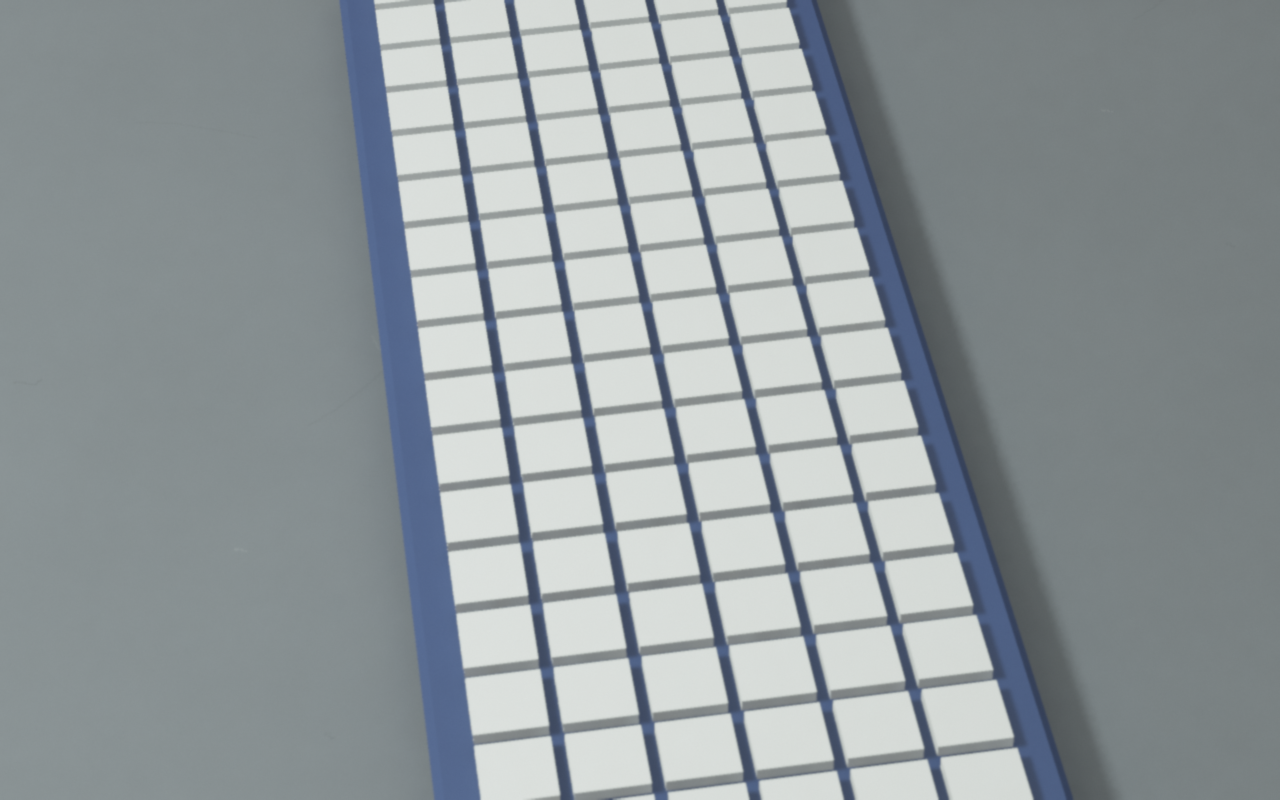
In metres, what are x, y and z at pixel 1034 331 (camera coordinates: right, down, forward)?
(0.097, -0.017, 0.739)

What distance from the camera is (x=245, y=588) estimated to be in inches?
26.82

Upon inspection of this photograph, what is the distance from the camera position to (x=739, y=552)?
2.171 feet

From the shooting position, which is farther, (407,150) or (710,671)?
(407,150)

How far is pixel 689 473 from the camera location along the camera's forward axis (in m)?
0.684

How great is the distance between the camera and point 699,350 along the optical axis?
0.711 m

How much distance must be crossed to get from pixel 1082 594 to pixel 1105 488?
0.115 ft

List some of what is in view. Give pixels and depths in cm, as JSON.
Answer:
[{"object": "keyboard", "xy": [670, 419], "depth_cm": 69.8}]

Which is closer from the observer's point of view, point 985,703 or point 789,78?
point 985,703

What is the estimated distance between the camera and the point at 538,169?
30.24 inches

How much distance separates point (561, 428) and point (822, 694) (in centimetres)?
9.9

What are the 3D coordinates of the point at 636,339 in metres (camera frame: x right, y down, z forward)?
(-0.001, -0.014, 0.715)

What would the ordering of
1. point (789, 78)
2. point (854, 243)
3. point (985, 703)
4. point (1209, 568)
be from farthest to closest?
1. point (789, 78)
2. point (854, 243)
3. point (1209, 568)
4. point (985, 703)

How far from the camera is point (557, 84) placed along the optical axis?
0.790 metres

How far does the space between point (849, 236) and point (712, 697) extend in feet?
0.509

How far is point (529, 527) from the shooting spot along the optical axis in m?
0.673

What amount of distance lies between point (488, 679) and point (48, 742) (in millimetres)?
98

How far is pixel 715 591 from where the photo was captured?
2.156 ft
